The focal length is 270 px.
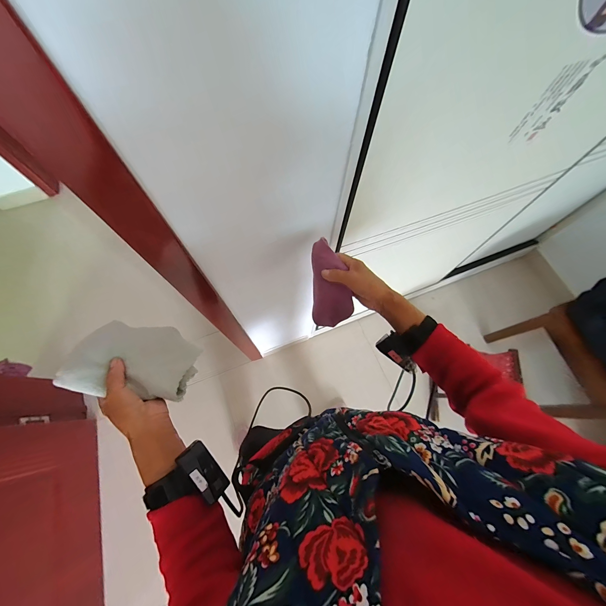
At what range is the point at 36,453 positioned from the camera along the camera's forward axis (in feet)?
3.292

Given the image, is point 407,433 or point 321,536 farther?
point 407,433

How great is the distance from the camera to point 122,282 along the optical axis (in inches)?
63.32

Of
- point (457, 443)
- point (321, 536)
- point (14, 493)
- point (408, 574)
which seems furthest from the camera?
point (14, 493)

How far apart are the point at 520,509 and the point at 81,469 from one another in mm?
1540

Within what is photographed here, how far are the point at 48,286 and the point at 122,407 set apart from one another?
1577mm

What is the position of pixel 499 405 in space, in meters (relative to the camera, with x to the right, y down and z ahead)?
(0.229, 0.120, 0.314)

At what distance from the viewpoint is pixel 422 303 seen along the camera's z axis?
156.9cm

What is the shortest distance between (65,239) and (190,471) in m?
1.685

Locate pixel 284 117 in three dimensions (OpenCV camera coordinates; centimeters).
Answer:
(-2.7, -26.1, 38.0)

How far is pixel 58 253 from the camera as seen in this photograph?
1.445m

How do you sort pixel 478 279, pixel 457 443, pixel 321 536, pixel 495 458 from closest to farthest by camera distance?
pixel 321 536 → pixel 495 458 → pixel 457 443 → pixel 478 279

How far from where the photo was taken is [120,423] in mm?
342

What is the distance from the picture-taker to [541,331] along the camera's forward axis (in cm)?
116.9

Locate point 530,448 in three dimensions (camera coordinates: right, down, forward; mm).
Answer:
(184, 118, 218)

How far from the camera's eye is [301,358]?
4.678 feet

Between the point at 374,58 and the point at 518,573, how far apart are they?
0.427 meters

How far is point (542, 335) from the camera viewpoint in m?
1.183

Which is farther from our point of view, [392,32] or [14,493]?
[14,493]

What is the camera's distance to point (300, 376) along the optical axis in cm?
140.6

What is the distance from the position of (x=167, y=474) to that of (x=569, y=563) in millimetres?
364

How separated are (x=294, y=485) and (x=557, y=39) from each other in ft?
2.054
